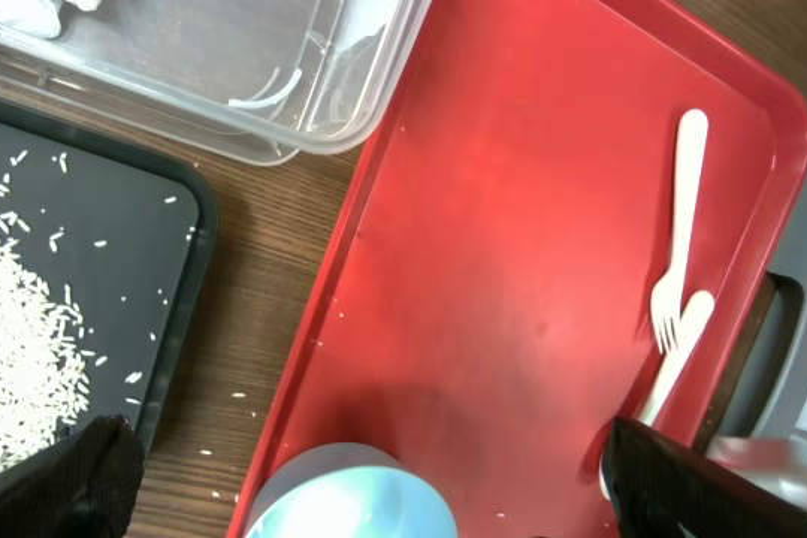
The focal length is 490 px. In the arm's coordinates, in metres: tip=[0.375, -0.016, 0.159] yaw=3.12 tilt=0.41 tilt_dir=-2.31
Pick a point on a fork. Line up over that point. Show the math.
Fork: at (682, 226)
Going straight down, the gripper lands at: (283, 287)
Offset right in the image ≈ 0.256 m
Offset up in the image ≈ 0.032 m
Image right, in the arm's axes = (cos(yaw), sin(yaw)) = (cos(3.12), sin(3.12)) = (-1.000, 0.022)
Image up, in the arm's axes = (-sin(yaw), cos(yaw)) = (-0.022, -1.000)
Move = offset right × image right + offset up × image up = 0.256 × (-1.000, 0.022) + 0.032 × (-0.022, -1.000) = (-0.257, -0.026) m
Target = tip + move = (0.375, -0.016) + (-0.257, -0.026) = (0.118, -0.042) m
Distance to move = √((-0.257)² + (-0.026)²) = 0.258 m
Already lined up (within 0.02 m)? 0.258 ≥ 0.02, so no
